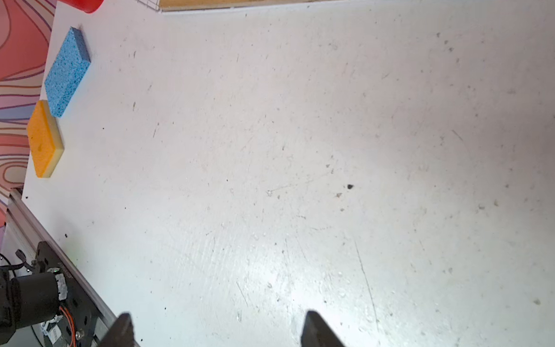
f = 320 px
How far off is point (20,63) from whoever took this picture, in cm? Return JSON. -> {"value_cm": 53.0}
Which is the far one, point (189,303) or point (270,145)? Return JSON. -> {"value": "point (189,303)"}
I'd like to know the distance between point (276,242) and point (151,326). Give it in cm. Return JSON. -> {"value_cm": 18.0}
